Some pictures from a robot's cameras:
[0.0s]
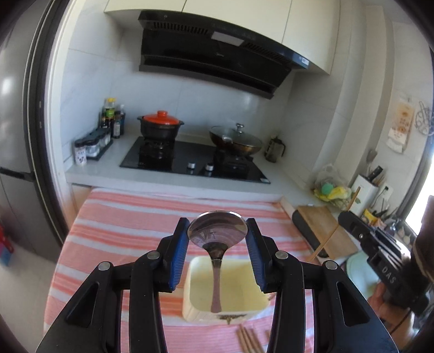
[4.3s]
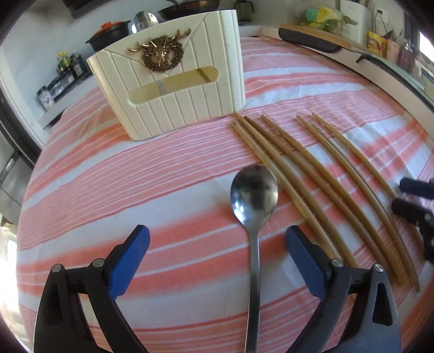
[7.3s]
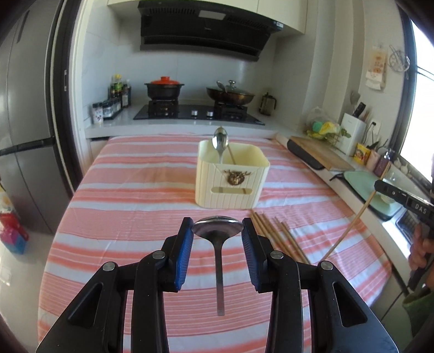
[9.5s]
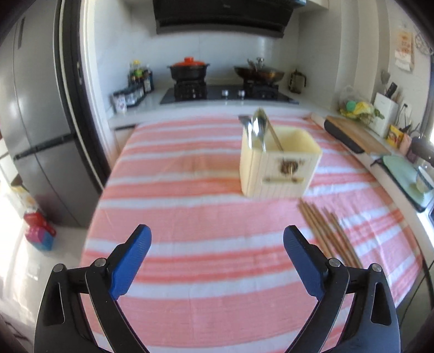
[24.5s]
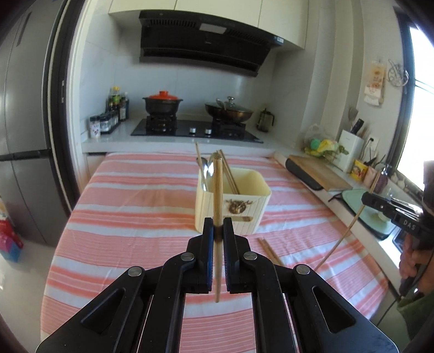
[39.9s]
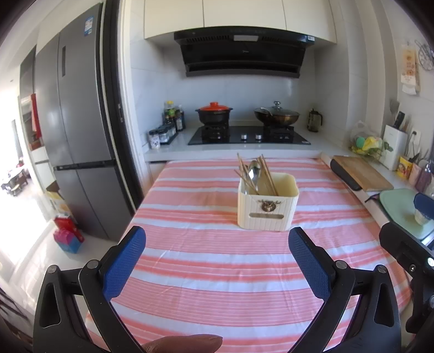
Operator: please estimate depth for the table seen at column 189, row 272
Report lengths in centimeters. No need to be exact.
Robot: 36
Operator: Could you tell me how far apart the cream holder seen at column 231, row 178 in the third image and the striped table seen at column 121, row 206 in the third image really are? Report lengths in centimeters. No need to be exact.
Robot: 27
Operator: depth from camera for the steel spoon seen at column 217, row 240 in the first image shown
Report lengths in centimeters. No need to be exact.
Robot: 10
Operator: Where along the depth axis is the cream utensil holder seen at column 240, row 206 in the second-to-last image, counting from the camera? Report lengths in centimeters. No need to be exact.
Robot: 36
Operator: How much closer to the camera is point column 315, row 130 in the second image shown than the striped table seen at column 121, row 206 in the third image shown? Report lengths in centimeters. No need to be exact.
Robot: 20
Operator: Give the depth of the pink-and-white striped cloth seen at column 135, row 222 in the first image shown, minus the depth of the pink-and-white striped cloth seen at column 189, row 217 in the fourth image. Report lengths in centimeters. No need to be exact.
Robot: 17
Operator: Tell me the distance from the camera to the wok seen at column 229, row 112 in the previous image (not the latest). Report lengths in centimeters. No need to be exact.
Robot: 95
